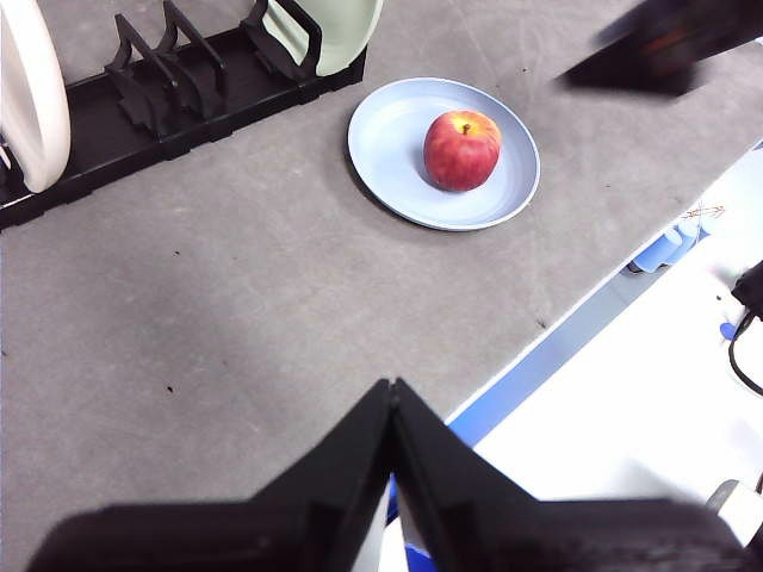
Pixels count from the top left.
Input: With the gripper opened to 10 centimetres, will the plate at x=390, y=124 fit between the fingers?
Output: no
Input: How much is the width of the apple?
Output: Close to 7.2 centimetres.
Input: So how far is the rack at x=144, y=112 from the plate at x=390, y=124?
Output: Around 23.7 centimetres, point to point.
